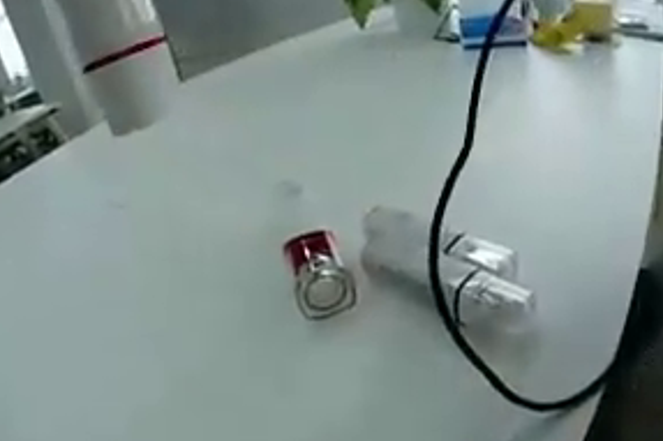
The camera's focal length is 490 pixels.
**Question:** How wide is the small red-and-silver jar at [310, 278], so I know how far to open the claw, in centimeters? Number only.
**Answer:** 3.6

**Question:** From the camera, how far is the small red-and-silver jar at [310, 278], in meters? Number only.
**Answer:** 0.314

